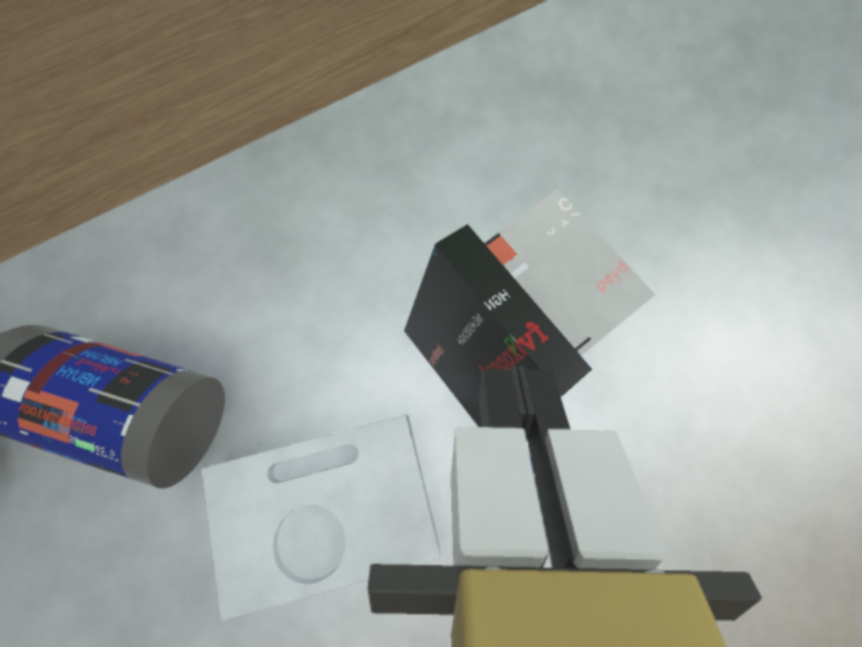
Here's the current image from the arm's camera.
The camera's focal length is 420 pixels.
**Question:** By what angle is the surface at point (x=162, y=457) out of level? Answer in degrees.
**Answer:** 90°

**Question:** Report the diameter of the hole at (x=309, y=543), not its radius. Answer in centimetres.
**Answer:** 4.2 cm

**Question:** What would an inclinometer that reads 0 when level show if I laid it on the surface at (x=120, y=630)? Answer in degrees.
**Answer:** 0°

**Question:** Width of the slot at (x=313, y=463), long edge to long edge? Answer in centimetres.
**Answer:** 1.2 cm

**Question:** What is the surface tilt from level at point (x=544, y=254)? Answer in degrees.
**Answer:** 0°

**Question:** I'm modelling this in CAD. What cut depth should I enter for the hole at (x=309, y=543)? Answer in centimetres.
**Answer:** 0.7 cm

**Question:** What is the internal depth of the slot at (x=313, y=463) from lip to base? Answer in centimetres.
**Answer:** 1.0 cm

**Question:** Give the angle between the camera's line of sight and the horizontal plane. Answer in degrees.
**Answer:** 77°

